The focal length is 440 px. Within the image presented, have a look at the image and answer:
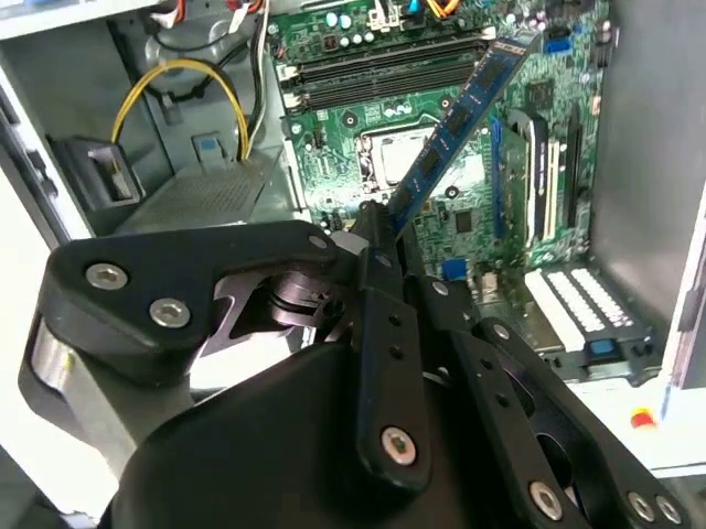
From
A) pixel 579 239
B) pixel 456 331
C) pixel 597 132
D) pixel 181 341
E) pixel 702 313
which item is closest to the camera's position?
pixel 181 341

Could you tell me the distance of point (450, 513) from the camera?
2.59 inches

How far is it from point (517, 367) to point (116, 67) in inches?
13.07

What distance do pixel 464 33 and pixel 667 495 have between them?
30.4 cm

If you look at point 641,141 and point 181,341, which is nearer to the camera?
point 181,341

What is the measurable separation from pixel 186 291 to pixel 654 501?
96 millimetres

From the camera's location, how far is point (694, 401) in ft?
1.556

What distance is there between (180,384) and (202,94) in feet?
1.053

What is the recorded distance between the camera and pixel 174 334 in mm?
69

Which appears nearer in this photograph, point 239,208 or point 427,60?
point 239,208

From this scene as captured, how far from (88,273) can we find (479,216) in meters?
0.353

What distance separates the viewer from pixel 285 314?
11.0 centimetres

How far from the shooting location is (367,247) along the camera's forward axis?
0.416ft

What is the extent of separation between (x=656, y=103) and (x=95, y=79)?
1.161ft

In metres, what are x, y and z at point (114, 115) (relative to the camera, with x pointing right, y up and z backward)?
(-0.160, 0.099, -0.293)

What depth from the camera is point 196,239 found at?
0.092 meters

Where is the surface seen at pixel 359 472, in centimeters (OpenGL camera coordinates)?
(0.1, -2.9, -6.0)

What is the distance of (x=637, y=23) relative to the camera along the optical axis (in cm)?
27.9

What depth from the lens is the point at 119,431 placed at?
0.212 feet

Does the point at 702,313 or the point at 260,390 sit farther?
the point at 702,313

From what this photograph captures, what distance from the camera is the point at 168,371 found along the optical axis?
0.070 metres

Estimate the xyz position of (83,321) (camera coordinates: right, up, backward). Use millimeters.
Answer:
(-42, -9, -67)

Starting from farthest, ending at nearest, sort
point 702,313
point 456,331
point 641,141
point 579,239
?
point 579,239, point 641,141, point 702,313, point 456,331
